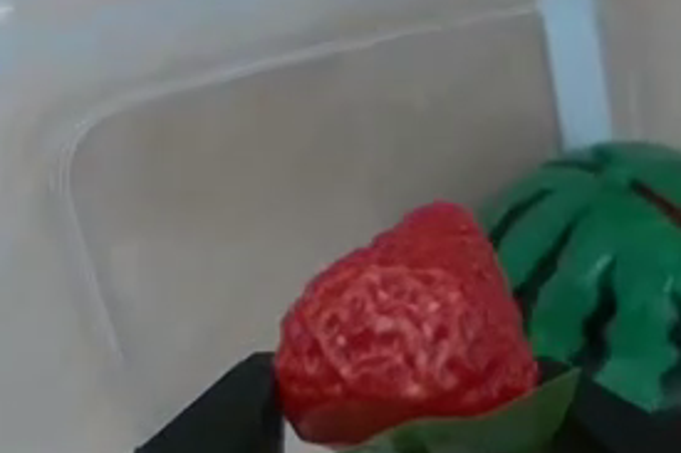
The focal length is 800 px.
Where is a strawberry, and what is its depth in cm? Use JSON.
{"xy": [402, 342], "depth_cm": 8.8}
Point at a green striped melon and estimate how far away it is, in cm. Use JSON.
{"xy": [645, 261], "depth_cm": 13.2}
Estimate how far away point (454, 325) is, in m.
0.089
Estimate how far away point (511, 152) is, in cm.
18.2
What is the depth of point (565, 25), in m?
0.176
